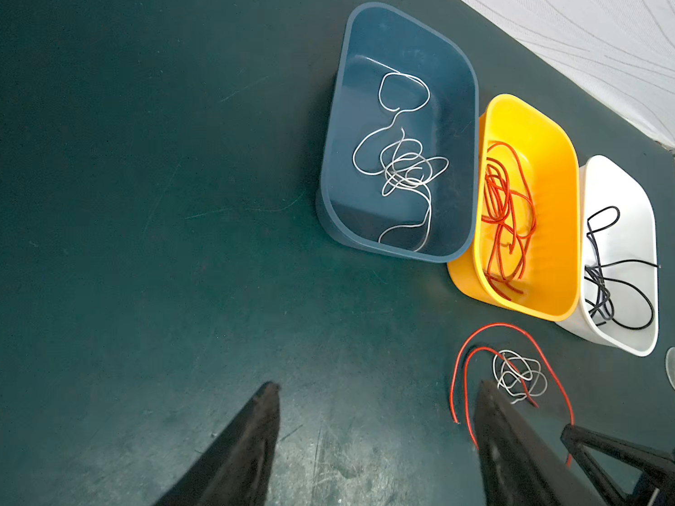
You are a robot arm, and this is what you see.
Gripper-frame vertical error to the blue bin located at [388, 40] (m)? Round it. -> up: 0.11 m
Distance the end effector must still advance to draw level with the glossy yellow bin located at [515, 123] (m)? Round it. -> 0.36 m
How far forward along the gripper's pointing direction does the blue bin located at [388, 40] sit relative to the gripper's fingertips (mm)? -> 335 mm
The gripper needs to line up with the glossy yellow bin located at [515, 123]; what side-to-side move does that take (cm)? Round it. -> right: 19 cm
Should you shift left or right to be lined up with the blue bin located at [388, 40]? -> right
